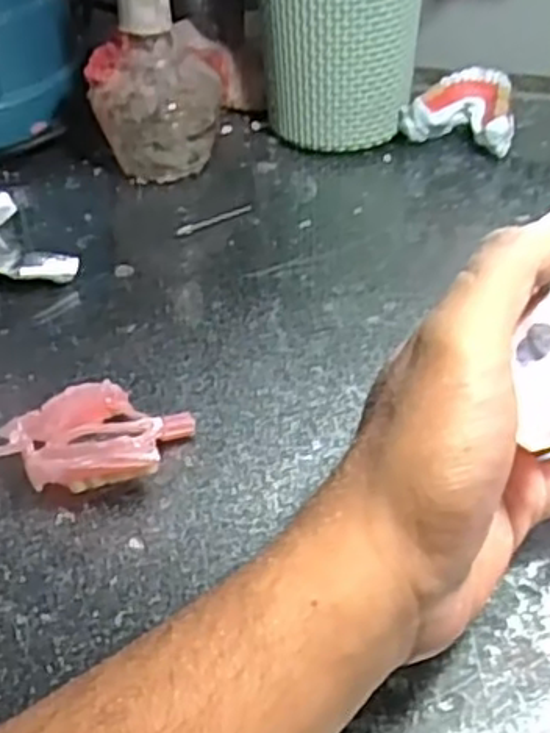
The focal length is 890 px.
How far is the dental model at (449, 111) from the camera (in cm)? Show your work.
Edge pixels: (400, 117), (514, 117)
Real size ≈ 7.0 cm
Apparent size = 514 - 400 = 114 px
Distance from the camera = focal length · real size / apparent size = 890 · 7.0 / 114 = 54.6 cm
